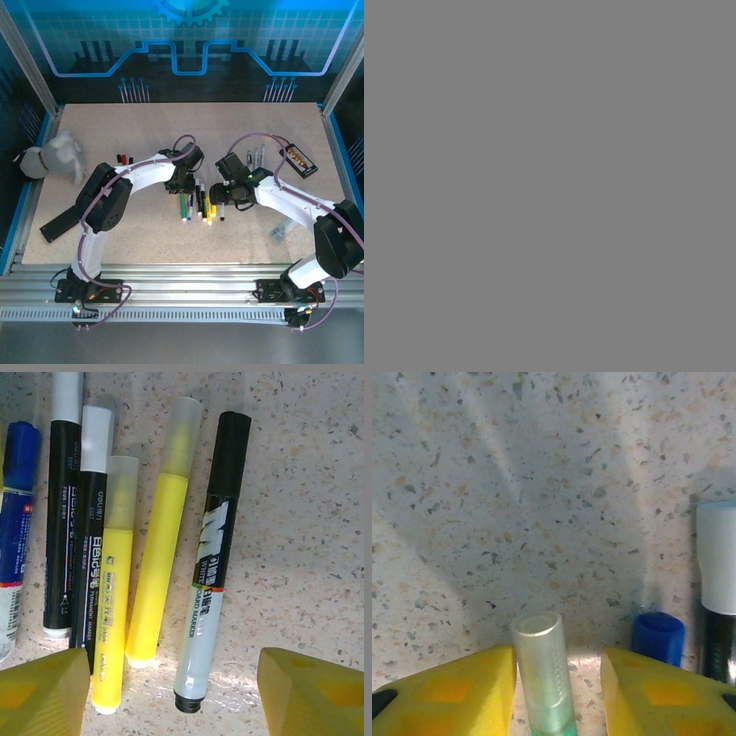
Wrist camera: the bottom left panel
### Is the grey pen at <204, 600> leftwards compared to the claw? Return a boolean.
false

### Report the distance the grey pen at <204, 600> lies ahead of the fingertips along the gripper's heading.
54mm

